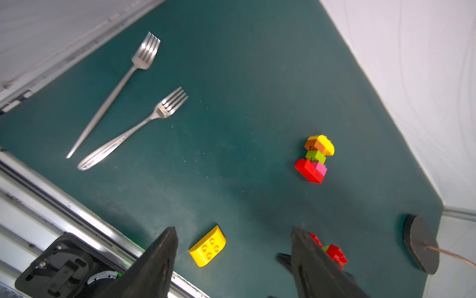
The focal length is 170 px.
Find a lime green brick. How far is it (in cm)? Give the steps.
Pixel: (314, 155)
Edge pixels: (307, 153), (325, 159)
Size in the image = sqrt((325 - 307)**2 + (159 - 153)**2) = 19 px
Physical size ~ 4.3 cm
Depth = focal length * physical size / size in the image = 170 * 4.3 / 19 = 38.5 cm
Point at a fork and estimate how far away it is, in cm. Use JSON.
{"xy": [166, 108], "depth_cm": 29.6}
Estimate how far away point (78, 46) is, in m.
0.257
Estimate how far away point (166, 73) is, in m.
0.305
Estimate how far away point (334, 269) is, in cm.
6.5
